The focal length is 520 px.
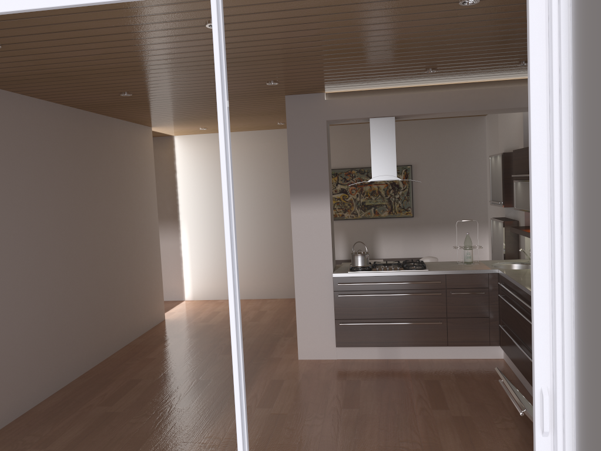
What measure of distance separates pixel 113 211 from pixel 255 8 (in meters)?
4.01

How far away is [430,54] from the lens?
12.5ft

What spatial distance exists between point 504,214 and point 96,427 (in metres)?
4.92

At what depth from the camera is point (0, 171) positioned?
4220mm

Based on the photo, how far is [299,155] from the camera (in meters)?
5.23

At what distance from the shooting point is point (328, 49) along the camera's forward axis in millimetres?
3497

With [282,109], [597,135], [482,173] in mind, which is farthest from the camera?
[482,173]

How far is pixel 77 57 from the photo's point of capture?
340 centimetres

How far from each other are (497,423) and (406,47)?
276 cm

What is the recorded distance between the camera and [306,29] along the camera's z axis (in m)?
3.04

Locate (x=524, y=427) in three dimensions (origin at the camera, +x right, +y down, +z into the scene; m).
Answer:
(1.59, 1.44, 3.71)

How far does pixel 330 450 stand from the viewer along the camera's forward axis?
353cm

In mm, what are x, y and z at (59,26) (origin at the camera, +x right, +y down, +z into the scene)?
(-1277, -1057, 2762)

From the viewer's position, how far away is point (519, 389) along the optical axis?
439 cm

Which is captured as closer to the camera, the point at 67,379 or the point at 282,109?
the point at 67,379

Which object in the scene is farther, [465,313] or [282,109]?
[282,109]

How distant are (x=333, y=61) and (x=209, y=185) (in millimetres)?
4877

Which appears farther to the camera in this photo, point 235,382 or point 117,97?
point 117,97

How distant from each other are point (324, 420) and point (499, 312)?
211 centimetres

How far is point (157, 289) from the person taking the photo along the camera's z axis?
7187 mm

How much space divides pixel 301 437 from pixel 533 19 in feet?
10.1

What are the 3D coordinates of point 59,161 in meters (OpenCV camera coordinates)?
(-2.32, -0.62, 5.02)

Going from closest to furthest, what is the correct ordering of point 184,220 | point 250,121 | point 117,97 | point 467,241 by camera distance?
point 117,97 < point 467,241 < point 250,121 < point 184,220
